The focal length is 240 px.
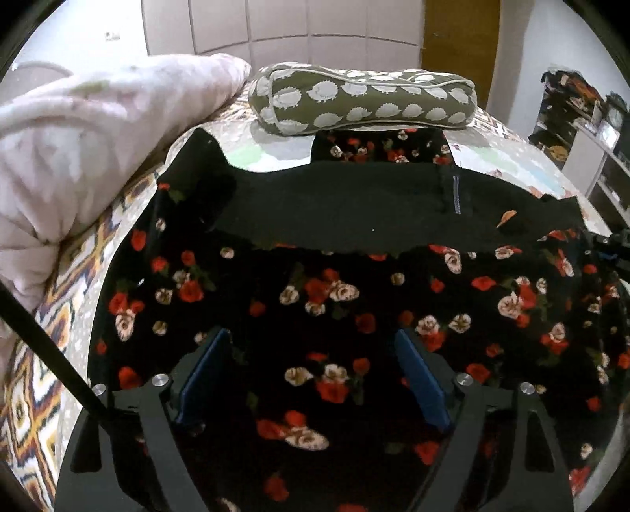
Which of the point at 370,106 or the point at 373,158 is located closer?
the point at 373,158

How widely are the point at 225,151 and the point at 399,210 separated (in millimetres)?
269

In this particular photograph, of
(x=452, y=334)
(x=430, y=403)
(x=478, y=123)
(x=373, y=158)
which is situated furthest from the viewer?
(x=478, y=123)

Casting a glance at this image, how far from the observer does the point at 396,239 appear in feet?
0.491

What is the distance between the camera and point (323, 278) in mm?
124

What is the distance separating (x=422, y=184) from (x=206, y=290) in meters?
0.179

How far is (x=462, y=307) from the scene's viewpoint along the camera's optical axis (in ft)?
0.348

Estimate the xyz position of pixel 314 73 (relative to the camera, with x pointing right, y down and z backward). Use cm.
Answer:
(0.1, -25.7, -25.4)

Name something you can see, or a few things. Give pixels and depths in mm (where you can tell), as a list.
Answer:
- rolled pink quilt [78,150]
- large black garment [334,299]: 117 mm

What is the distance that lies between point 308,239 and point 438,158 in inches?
6.87

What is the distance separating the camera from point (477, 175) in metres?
0.184

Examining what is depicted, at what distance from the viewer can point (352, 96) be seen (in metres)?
0.278

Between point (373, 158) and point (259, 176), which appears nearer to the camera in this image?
point (259, 176)

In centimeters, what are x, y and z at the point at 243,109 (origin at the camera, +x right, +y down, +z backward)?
(-17.4, -38.5, -49.7)

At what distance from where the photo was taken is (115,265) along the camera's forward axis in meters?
0.104

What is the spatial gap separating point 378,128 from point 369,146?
0.513 ft

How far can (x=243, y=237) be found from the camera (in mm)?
145

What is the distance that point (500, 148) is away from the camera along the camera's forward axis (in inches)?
13.26
